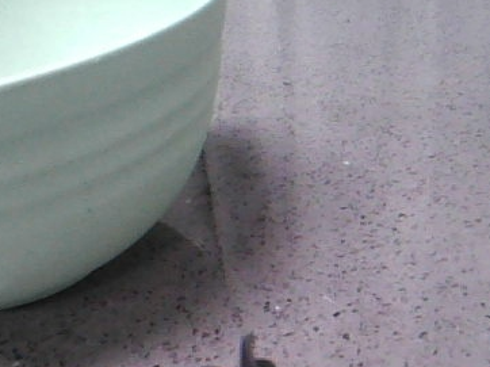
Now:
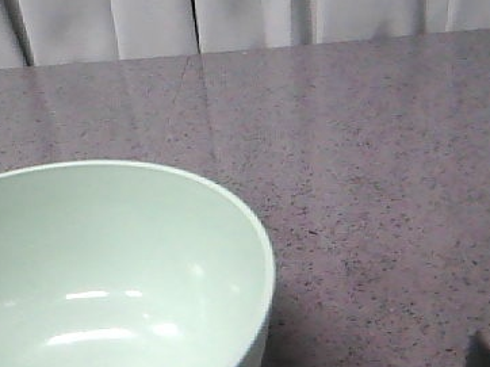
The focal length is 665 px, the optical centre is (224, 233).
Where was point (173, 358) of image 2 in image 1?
hidden
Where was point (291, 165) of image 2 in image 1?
[267, 40]
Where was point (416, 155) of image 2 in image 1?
[398, 26]
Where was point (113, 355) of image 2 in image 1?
hidden
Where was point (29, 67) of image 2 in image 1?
out of view
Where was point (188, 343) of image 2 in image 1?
hidden
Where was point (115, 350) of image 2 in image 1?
hidden
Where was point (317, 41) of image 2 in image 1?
out of view
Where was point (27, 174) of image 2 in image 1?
out of view
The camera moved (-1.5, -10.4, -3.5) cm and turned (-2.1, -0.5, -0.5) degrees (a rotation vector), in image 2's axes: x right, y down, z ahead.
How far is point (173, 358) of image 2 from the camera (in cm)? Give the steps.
Match in image 1: hidden, so can't triangulate
Estimated depth ≈ 33.3 cm
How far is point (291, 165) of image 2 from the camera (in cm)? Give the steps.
Match in image 1: (267, 40)
Lens distortion: small
Without the rotation = (267, 40) rotated by (2.1, 0.5, 0.5) degrees = (275, 14)
Shift in y = 14 - 165 = -151 px
Pixels from centre = 14 - 233 = -219 px
Depth = (focal length × move down - pixels from centre × move ahead) / shift = (665 × (-10.4) - (-219) × (-3.5)) / (-151) = (-6916 - 766.5) / (-151) = -7682.5 / (-151) = 50.9 cm
